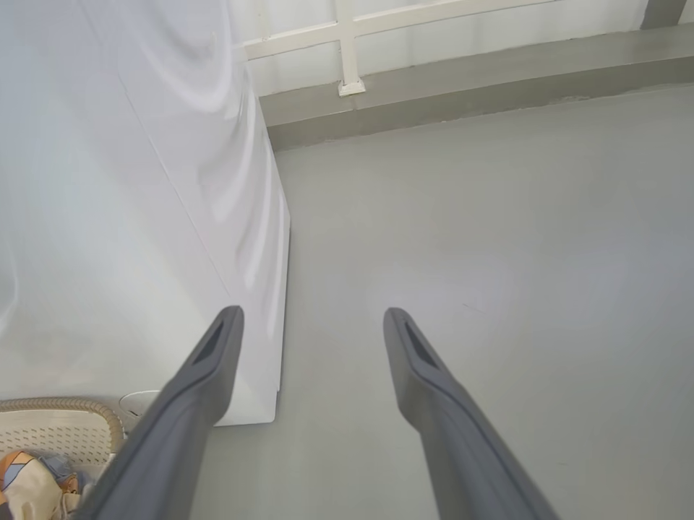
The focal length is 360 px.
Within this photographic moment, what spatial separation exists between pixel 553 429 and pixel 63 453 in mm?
591

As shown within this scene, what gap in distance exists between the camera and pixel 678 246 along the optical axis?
1.955 ft

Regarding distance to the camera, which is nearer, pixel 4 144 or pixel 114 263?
pixel 4 144

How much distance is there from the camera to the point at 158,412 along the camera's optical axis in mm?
65

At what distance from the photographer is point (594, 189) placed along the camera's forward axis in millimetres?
722

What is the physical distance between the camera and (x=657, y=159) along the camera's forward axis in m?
0.767

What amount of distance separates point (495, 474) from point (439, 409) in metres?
0.016

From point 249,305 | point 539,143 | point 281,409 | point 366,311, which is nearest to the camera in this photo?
point 249,305

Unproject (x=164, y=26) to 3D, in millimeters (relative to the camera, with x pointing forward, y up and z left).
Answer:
(260, 175, 136)

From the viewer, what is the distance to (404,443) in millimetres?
413

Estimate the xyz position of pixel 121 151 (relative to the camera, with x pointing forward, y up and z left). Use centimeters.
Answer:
(18.5, 6.0, 12.4)

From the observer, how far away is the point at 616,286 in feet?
1.818

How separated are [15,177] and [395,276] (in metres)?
0.519

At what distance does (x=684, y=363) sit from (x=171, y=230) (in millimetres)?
595

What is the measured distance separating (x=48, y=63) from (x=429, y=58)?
3.955ft

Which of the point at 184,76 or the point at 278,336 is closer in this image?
the point at 184,76

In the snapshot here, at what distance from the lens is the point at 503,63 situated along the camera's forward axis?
3.458 ft

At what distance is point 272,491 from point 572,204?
692 millimetres

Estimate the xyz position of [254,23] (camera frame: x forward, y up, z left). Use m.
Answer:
(0.962, 0.632, 0.248)

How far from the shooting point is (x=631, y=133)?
84.7 cm

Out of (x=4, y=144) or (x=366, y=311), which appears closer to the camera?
(x=4, y=144)

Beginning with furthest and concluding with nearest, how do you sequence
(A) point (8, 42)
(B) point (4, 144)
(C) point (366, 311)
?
(C) point (366, 311) > (B) point (4, 144) > (A) point (8, 42)

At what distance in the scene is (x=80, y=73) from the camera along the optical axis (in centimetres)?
16.0
